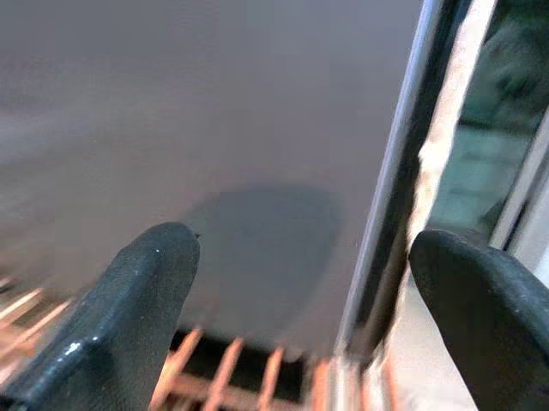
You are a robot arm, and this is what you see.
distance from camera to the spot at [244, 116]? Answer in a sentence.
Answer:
The depth of the spot at [244, 116] is 291 mm.
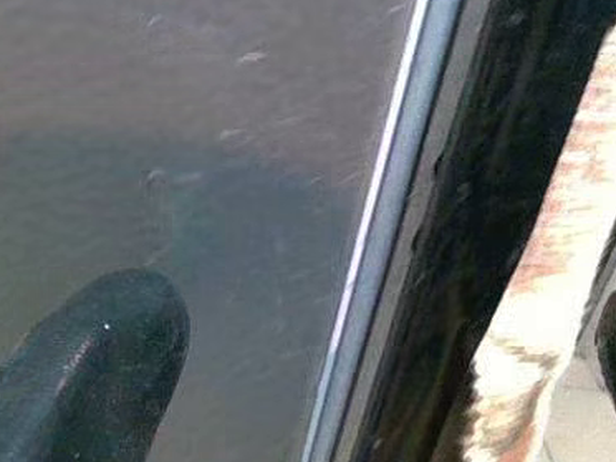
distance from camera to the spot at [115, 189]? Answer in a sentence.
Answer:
The depth of the spot at [115, 189] is 117 mm.
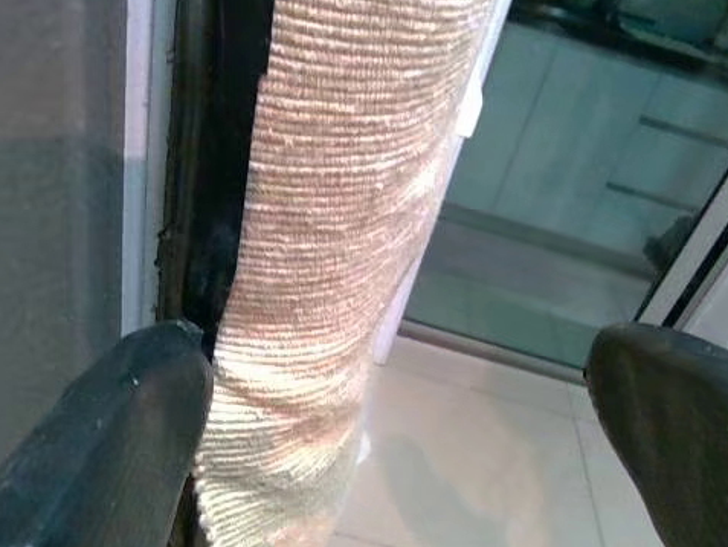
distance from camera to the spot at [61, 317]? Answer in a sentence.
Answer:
The depth of the spot at [61, 317] is 119 mm.
